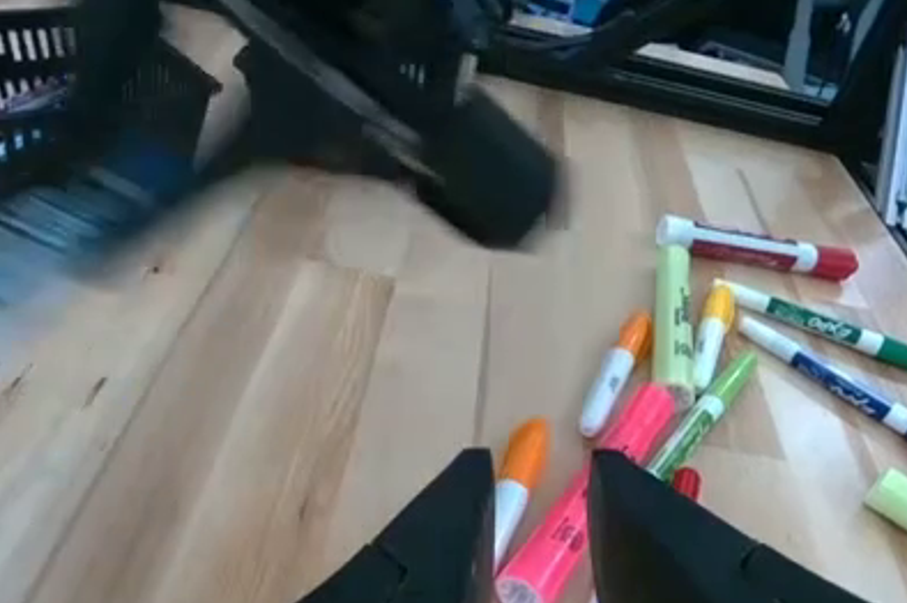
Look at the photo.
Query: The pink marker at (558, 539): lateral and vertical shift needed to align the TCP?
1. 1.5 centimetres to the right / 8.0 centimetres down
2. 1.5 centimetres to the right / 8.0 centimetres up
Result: 1. 1.5 centimetres to the right / 8.0 centimetres down
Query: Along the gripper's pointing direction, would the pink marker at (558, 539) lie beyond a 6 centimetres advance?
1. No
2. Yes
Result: 2. Yes
